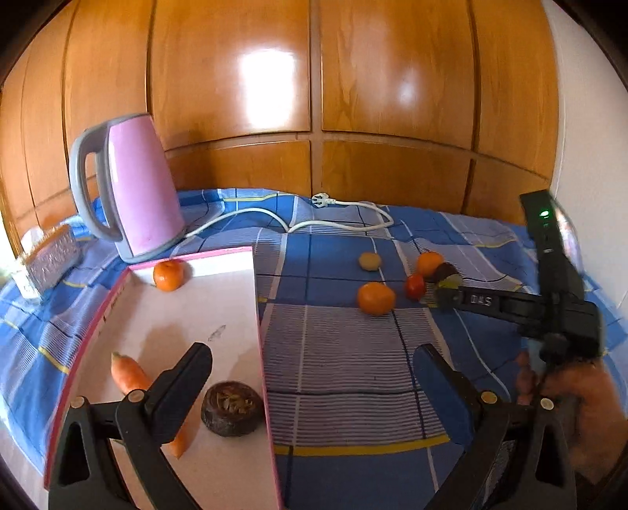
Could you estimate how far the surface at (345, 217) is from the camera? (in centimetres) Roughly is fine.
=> approximately 43 cm
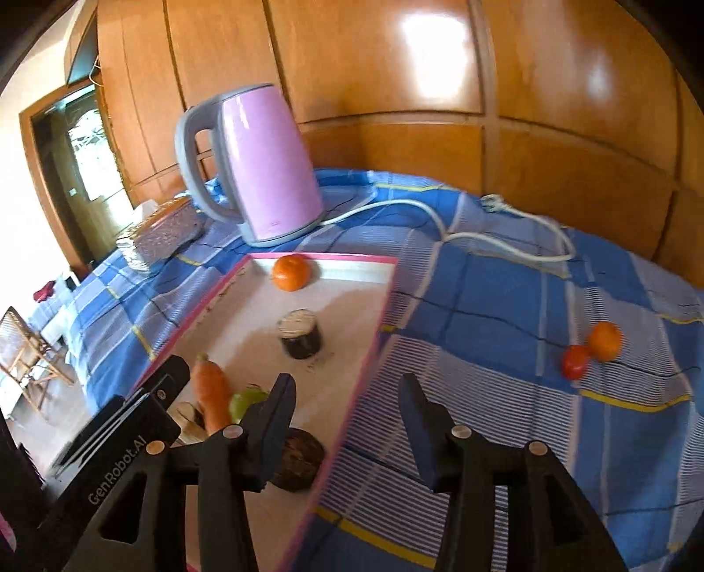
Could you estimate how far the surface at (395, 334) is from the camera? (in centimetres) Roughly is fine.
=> approximately 23 cm
